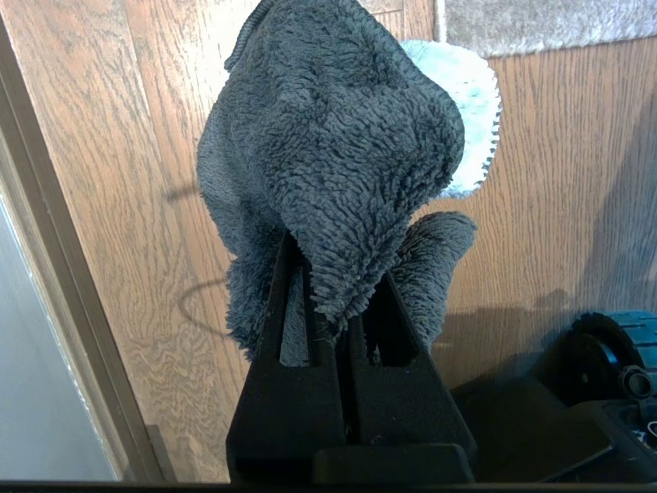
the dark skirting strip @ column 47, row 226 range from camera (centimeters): 43.1
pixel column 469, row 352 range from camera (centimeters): 57.9
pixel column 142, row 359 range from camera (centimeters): 55.5
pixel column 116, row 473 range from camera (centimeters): 53.6
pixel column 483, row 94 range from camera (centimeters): 13.5
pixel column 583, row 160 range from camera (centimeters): 48.9
